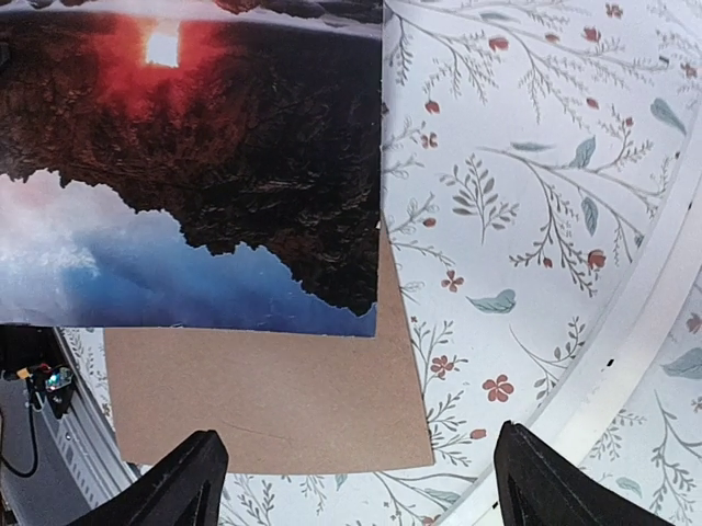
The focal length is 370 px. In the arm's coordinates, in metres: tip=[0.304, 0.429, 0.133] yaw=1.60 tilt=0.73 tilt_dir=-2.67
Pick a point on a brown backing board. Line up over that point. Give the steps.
Brown backing board: pixel (298, 404)
Spot straight below the gripper: (431, 389)
Error right in the picture ≈ -0.086 m
Error up in the picture ≈ -0.012 m
Picture right, in the arm's axes = (cos(yaw), sin(yaw)) = (cos(1.60), sin(1.60)) = (-0.029, 1.000)
Picture up, in the arm's axes = (-sin(yaw), cos(yaw)) = (-1.000, -0.029)
Move = error right × picture right + error up × picture up = -0.086 × (-0.029, 1.000) + (-0.012) × (-1.000, -0.029) = (0.014, -0.086) m
Goal = tip + move = (0.304, 0.429) + (0.014, -0.086) = (0.318, 0.343) m
Length of the move = √(0.014² + (-0.086)²) = 0.087 m
Already lined up (within 0.02 m)? 0.087 ≥ 0.02, so no
